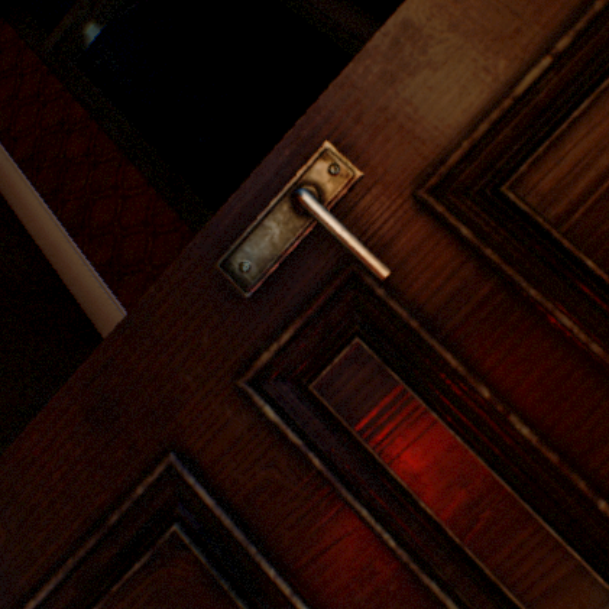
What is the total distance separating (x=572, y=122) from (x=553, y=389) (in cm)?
34

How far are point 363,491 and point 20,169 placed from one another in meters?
2.62

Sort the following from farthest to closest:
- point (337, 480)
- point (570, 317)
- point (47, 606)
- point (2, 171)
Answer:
point (2, 171) > point (47, 606) > point (337, 480) > point (570, 317)

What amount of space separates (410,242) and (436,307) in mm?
94

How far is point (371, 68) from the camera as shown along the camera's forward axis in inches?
24.4

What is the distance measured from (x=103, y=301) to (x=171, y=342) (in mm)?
1660

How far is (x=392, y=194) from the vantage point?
0.62 metres

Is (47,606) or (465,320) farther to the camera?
(47,606)

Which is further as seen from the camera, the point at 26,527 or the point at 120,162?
the point at 120,162

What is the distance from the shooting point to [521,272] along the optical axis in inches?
23.0

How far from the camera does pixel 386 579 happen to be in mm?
639

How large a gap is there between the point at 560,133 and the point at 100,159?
2249mm

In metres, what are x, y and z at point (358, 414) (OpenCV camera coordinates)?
(0.07, 0.15, 0.63)

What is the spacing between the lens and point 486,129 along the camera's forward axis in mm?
576

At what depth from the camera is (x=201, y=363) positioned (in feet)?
2.28

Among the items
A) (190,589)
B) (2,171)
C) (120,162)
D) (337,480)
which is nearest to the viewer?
(337,480)

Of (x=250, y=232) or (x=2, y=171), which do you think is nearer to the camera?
(x=250, y=232)

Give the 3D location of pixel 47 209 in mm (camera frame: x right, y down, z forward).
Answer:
(-1299, -492, 2393)

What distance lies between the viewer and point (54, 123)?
8.02 feet

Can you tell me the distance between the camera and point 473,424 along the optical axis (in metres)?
0.61

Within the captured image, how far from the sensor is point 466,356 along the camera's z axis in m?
0.60

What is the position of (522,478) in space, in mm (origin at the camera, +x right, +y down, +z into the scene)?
(283, 222, 598)

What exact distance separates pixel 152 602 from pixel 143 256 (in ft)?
5.44
